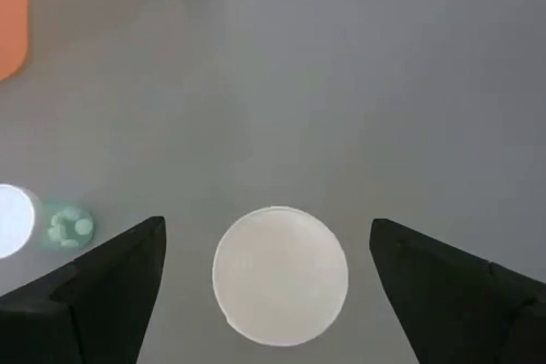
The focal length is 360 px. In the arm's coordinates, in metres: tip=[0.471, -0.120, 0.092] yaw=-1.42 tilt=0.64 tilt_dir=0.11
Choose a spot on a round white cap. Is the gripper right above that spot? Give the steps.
Round white cap: pixel (280, 273)
Where the gripper would land: (268, 235)
Gap right in the picture ≈ 0.004 m
Gap up in the picture ≈ -0.012 m
Picture right, in the arm's axes = (cos(yaw), sin(yaw)) = (cos(-1.42), sin(-1.42)) = (0.150, -0.989)
Picture up, in the arm's axes = (-sin(yaw), cos(yaw)) = (0.989, 0.150)
Move = gap right × picture right + gap up × picture up = 0.004 × (0.150, -0.989) + (-0.012) × (0.989, 0.150) = (-0.011, -0.006) m
Target = tip + move = (0.471, -0.120) + (-0.011, -0.006) = (0.460, -0.126) m
Length of the move = √((-0.011)² + (-0.006)²) = 0.013 m
Lined up (within 0.02 m)? 0.013 < 0.02, so yes
